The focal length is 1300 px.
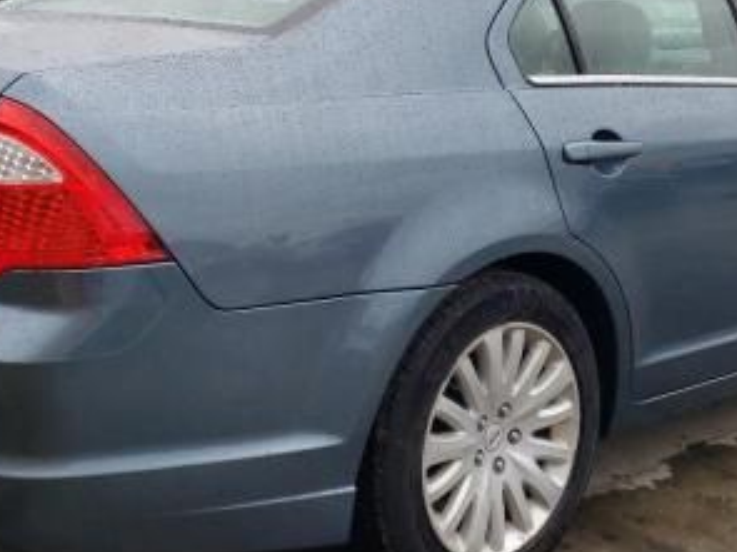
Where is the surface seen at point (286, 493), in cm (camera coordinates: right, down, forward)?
(-16, 41, 249)

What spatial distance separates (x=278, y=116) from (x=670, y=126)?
116 centimetres

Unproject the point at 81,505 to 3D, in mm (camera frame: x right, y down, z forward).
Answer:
(-504, 402, 2302)

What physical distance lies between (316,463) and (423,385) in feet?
0.94

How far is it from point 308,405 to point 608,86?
3.75ft

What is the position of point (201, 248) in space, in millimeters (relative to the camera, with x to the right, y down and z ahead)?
(-293, -49, 2278)

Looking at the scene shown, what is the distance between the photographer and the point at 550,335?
9.54ft

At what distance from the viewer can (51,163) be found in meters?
2.21

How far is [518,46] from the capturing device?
291cm

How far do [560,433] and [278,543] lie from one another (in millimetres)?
800

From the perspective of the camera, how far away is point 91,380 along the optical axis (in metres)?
2.23

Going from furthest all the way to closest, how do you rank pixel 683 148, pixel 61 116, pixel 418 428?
1. pixel 683 148
2. pixel 418 428
3. pixel 61 116

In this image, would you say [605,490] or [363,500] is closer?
[363,500]

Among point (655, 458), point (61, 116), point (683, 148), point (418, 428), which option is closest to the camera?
point (61, 116)

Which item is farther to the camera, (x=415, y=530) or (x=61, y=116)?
(x=415, y=530)

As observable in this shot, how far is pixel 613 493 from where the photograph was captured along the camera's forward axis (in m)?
3.59

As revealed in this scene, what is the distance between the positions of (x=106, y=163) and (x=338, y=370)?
1.98ft

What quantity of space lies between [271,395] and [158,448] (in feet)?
0.74

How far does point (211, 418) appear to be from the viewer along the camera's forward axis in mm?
2364

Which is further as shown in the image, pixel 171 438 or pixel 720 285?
pixel 720 285

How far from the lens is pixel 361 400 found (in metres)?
2.53

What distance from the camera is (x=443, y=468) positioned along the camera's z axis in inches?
110

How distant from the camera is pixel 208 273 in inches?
90.2
